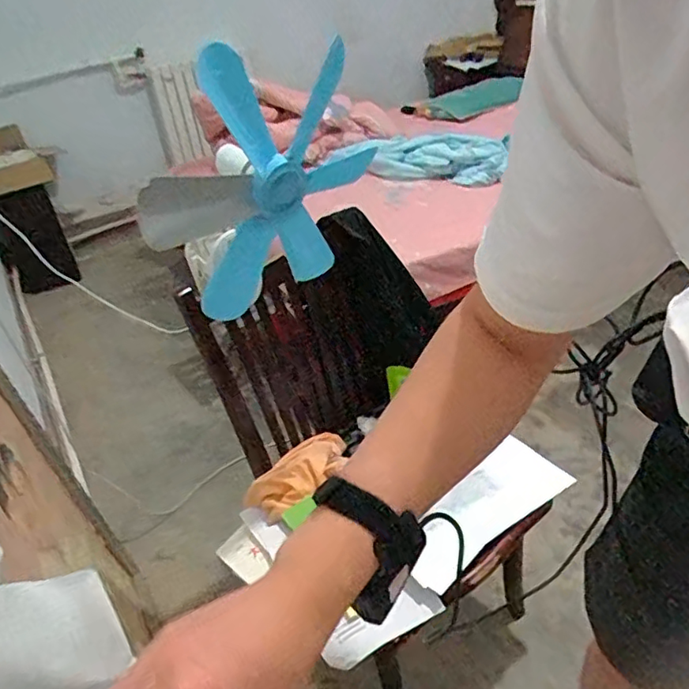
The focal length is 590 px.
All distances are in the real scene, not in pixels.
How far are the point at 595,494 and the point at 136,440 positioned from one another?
1446 millimetres

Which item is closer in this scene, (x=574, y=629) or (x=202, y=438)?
(x=574, y=629)

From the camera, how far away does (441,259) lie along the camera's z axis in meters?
1.818

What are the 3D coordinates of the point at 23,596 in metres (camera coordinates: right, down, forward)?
(-0.198, 0.155, 0.363)

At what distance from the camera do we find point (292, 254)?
2.999ft

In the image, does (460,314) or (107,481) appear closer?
(460,314)

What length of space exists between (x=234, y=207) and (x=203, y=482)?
119.0 centimetres

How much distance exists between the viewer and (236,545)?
1.109m

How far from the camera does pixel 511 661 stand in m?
1.300

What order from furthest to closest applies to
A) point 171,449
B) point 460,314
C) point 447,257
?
point 171,449, point 447,257, point 460,314

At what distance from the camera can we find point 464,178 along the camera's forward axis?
7.514 ft

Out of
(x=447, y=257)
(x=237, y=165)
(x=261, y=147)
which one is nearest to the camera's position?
(x=261, y=147)

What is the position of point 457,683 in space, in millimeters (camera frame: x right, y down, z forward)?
(239, 720, 1247)

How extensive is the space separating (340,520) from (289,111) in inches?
103.83

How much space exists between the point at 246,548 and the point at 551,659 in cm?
76.6

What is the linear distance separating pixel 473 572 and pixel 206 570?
82.5 centimetres

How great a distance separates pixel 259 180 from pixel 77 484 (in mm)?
913

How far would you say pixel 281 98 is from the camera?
2.612 m

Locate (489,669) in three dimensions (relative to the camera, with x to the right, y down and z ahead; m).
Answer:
(0.316, 0.708, 1.280)

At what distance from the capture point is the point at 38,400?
4.065 feet

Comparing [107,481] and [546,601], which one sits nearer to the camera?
[546,601]

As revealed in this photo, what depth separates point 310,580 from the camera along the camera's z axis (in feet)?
1.154

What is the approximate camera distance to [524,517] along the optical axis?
1034 mm
